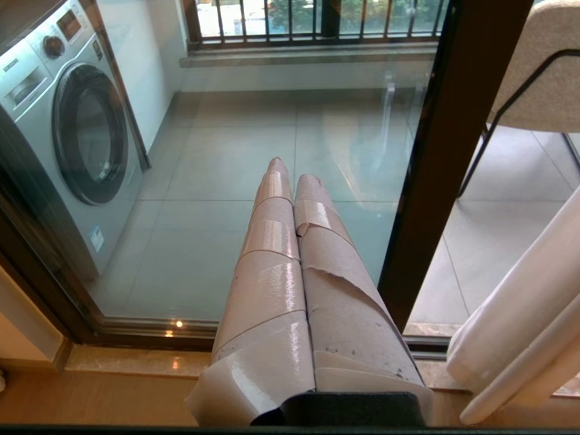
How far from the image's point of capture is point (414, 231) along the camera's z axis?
0.771 m

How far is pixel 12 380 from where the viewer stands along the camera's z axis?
1.171 m

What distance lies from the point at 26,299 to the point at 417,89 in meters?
1.081

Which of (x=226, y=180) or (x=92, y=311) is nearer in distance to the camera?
(x=226, y=180)

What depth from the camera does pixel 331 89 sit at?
1.938 feet

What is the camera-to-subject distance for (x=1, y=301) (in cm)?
92.5

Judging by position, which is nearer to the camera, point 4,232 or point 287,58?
point 287,58

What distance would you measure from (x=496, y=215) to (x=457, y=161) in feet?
3.857

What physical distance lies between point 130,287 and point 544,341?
38.91 inches

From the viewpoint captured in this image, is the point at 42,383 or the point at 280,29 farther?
the point at 42,383

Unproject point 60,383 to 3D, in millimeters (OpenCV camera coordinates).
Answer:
(-708, 516, 1150)

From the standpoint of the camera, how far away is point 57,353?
1169mm

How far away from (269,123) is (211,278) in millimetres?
485

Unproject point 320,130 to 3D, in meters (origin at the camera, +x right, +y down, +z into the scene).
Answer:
(0.049, -0.139, 0.644)

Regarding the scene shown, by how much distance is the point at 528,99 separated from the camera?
4.578 feet

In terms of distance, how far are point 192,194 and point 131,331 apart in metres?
0.629

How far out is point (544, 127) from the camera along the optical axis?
4.790 feet

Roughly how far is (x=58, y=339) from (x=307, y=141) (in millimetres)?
1048

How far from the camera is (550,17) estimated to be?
3.867 ft

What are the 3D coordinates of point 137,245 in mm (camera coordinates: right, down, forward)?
(-370, 70, 934)

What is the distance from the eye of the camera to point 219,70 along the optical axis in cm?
59.2

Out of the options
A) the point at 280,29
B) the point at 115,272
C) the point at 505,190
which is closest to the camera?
the point at 280,29

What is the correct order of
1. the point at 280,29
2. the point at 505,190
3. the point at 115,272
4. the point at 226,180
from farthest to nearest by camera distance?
the point at 505,190 > the point at 115,272 > the point at 226,180 > the point at 280,29
